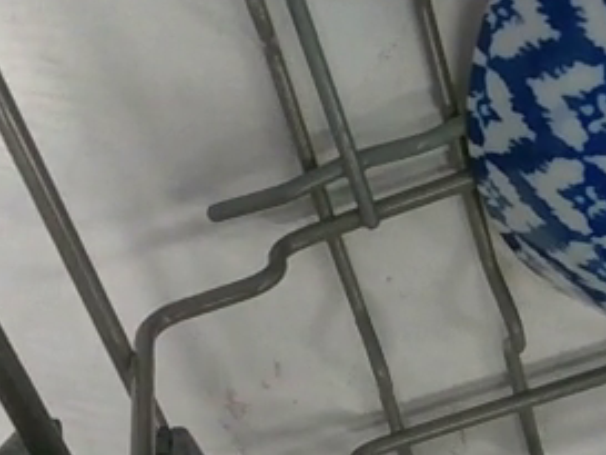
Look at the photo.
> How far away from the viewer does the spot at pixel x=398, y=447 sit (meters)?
It's 0.235 m away.
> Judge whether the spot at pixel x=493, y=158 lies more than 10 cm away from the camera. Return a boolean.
True
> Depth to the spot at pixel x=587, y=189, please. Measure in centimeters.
The spot at pixel x=587, y=189 sits about 16.4 cm away.
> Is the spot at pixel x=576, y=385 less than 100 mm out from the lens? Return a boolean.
False
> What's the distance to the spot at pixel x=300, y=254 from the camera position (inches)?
8.4 in, roughly.
